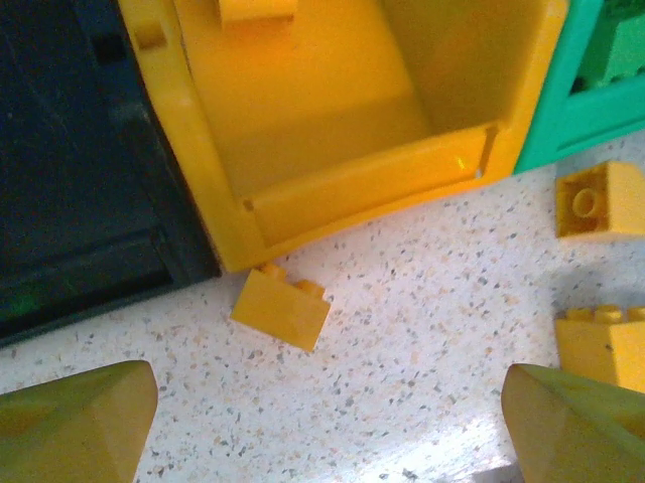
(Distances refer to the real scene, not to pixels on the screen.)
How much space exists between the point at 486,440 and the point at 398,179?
0.420 ft

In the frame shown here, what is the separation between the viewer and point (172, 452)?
15.5 cm

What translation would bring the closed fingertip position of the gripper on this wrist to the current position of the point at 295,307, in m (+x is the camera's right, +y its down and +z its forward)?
(-0.011, -0.010, 0.048)

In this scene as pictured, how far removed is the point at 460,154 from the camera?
0.14 meters

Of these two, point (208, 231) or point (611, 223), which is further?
point (611, 223)

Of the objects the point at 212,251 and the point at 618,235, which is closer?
the point at 212,251

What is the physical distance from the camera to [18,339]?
12.3 centimetres

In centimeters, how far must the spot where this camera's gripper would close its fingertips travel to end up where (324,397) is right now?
8.2

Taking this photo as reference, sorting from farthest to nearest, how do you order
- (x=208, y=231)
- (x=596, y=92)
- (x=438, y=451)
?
(x=438, y=451)
(x=596, y=92)
(x=208, y=231)

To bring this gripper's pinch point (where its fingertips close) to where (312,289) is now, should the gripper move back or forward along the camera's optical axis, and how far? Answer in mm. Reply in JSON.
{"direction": "forward", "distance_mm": 64}

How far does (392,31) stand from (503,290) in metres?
0.14

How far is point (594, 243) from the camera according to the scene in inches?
7.80

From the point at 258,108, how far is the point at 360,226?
2.73 inches

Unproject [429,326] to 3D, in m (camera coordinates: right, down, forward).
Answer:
(0.049, 0.039, 0.179)

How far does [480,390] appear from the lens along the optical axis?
18.0 centimetres

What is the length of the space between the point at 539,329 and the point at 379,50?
6.10 inches

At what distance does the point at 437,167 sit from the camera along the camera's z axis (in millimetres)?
144

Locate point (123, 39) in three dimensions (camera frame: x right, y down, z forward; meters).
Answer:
(-0.046, -0.047, 0.091)

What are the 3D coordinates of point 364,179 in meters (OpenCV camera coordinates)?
(0.014, -0.021, 0.135)

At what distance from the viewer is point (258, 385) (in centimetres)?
16.4

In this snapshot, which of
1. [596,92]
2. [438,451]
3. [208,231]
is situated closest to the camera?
[208,231]

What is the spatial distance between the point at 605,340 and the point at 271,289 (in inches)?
5.50

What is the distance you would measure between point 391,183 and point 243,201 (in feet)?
0.17

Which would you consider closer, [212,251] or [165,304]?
[212,251]

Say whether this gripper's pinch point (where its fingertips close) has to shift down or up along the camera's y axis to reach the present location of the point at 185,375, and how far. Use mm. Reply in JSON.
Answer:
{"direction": "down", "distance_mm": 21}

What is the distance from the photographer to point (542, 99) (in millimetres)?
137

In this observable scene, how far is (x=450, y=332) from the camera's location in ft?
0.59
